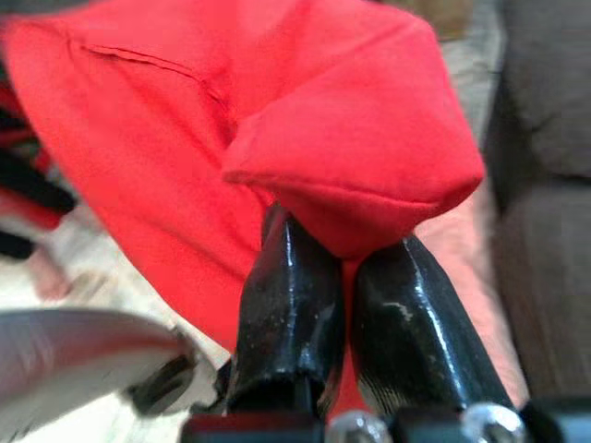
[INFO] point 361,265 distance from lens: 6 cm.
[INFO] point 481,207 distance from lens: 49 cm.
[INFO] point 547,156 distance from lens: 33 cm.
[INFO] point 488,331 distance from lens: 43 cm.
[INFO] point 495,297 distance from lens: 45 cm.
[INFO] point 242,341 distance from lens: 6 cm.
